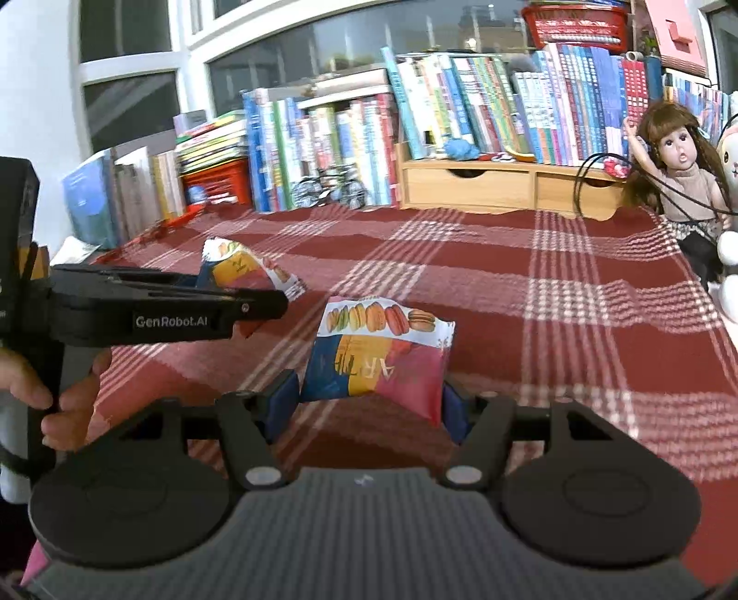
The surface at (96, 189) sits 55 cm from the camera.
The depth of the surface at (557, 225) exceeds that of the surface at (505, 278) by 12 cm.
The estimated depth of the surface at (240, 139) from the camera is 70 cm.
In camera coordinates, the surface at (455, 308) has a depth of 31 cm.
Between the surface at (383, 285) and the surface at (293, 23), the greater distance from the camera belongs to the surface at (293, 23).
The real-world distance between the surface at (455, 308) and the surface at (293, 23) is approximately 91 cm.
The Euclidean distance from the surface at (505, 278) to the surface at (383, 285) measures 13 cm.
